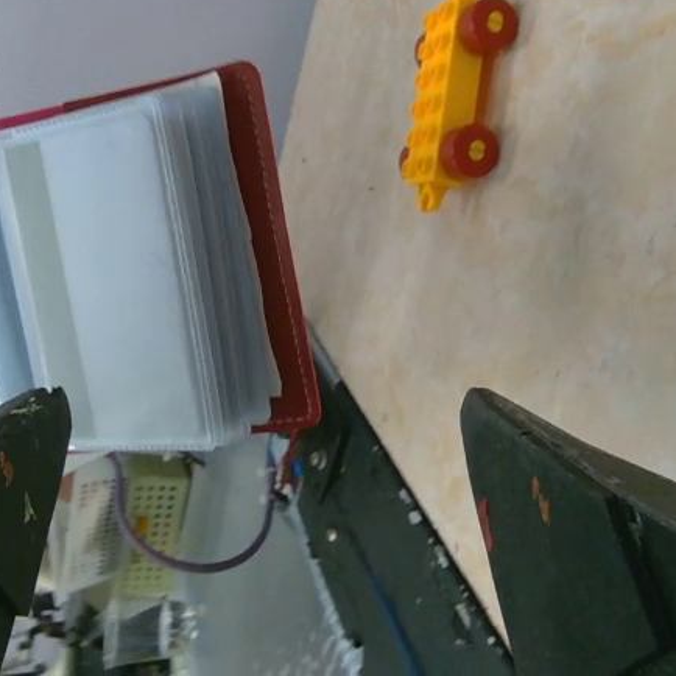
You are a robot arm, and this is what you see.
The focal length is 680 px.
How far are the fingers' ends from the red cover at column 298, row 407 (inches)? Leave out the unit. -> 2.0
